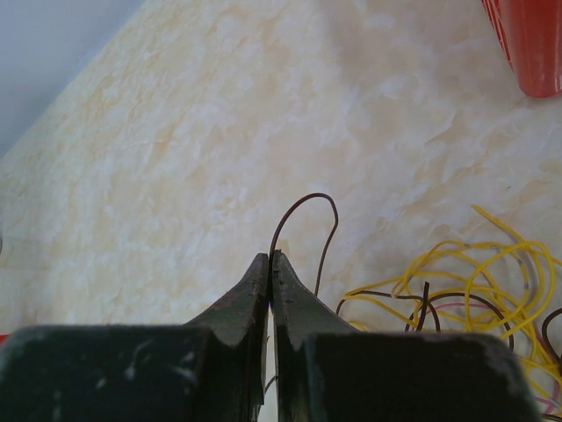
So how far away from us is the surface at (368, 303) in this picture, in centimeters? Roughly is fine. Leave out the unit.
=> 22
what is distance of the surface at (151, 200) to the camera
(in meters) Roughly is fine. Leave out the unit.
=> 0.37
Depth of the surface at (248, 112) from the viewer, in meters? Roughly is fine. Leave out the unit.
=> 0.31
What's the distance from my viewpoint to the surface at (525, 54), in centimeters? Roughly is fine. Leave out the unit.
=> 14
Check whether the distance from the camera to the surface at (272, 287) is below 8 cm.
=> no
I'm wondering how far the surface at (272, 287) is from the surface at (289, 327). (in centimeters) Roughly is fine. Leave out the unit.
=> 3
